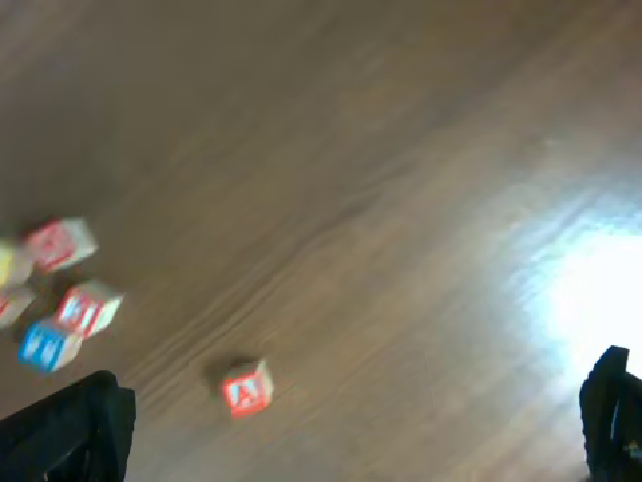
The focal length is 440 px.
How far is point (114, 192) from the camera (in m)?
0.366
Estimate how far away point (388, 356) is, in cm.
37.3
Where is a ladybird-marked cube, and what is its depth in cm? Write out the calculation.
Position in the image: (60, 245)
Edge pixels: (50, 222), (71, 264)
Size in pixels = √((71 - 50)² + (264 - 222)²) = 47 px
Physical size ≈ 3.6 cm
Distance = focal length · physical size / size in pixels = 440 · 3.6 / 47 = 33.7 cm
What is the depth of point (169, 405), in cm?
37.7
